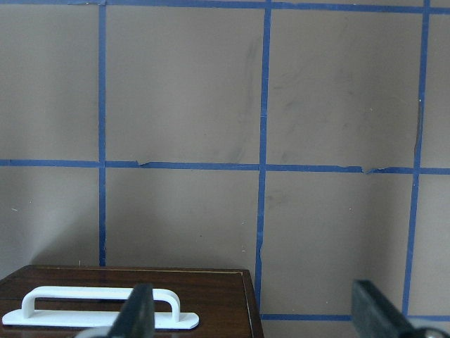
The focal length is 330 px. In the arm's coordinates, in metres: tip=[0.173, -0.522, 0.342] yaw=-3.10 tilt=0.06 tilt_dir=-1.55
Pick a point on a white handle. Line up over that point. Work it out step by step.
White handle: pixel (80, 292)
Spot straight below the gripper: (234, 199)
Error right in the image: about -0.167 m
Error up in the image: about -0.074 m
Image right, in the arm's axes = (cos(yaw), sin(yaw)) = (cos(-3.10), sin(-3.10)) = (-0.999, -0.042)
Image up, in the arm's axes = (-sin(yaw), cos(yaw)) = (0.042, -0.999)
Move = error right * image right + error up * image up = -0.167 * (-0.999, -0.042) + (-0.074) * (0.042, -0.999) = (0.164, 0.081) m
New position = tip + move = (0.173, -0.522) + (0.164, 0.081) = (0.337, -0.441) m
Length of the move = sqrt(0.164^2 + 0.081^2) = 0.183 m
Lined up before moving (within 0.02 m)? 0.183 >= 0.02, so no
